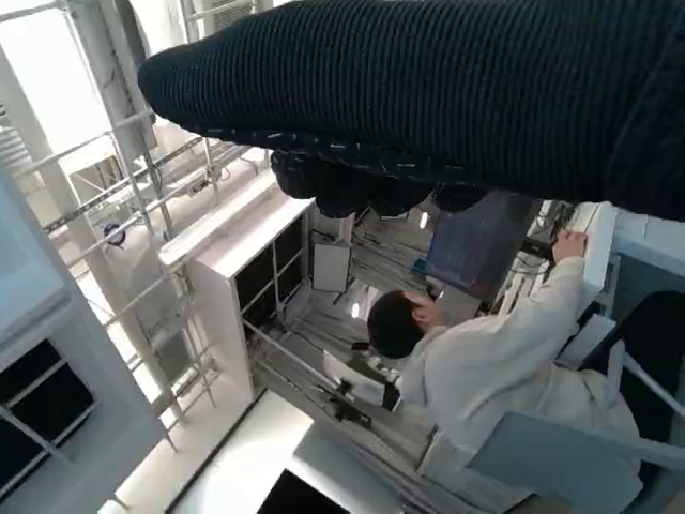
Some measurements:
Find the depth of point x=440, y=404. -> ~105.7 cm
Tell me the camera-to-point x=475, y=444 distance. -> ~104.8 cm
